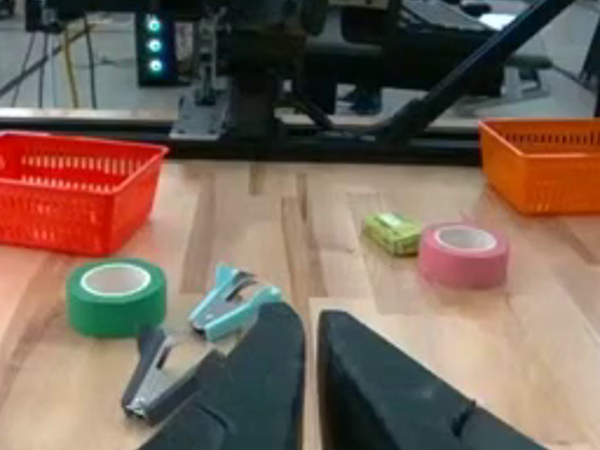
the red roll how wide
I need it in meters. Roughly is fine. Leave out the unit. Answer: 0.06
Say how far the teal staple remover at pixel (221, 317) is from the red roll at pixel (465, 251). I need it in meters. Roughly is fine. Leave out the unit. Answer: 0.18
